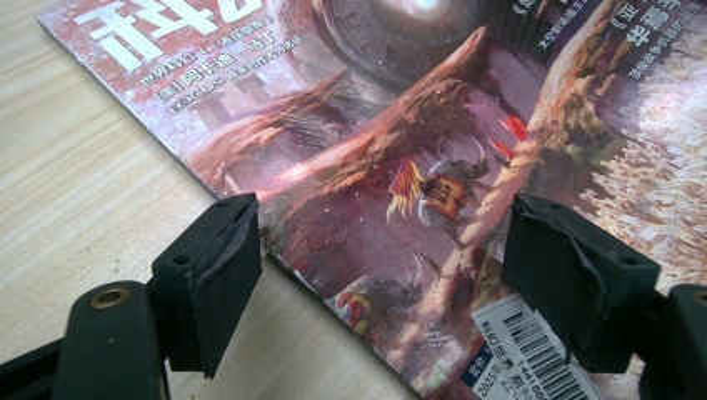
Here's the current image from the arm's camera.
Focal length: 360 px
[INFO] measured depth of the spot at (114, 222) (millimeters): 108
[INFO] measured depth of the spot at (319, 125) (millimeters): 125
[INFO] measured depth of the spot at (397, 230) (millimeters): 107
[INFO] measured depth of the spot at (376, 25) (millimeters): 152
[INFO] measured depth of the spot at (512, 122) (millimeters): 133
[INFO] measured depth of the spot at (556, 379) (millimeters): 89
